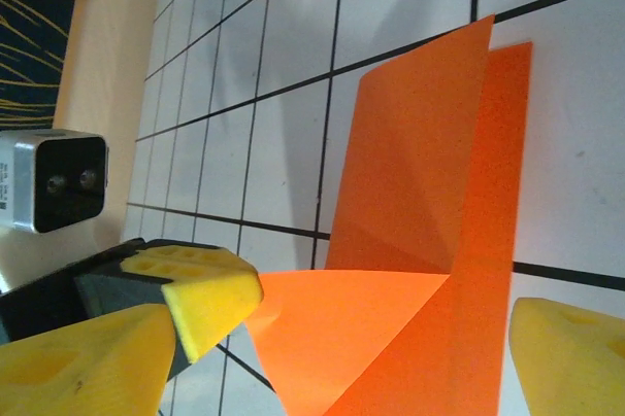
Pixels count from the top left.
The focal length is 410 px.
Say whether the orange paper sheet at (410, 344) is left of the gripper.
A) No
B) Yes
A)
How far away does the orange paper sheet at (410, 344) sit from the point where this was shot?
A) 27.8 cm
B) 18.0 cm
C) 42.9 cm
B)
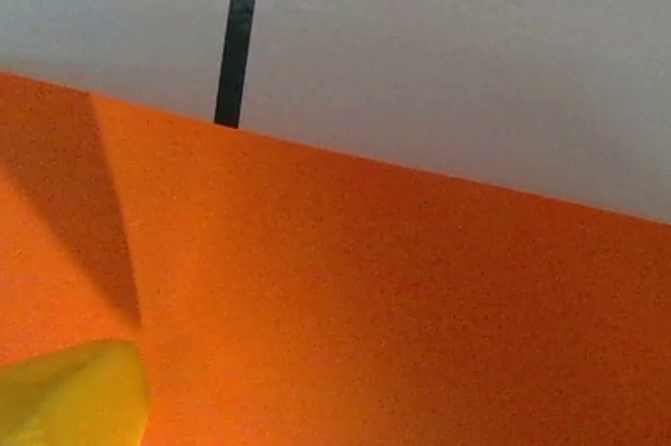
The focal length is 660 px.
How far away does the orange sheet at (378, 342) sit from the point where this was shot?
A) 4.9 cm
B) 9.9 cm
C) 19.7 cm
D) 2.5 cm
B)
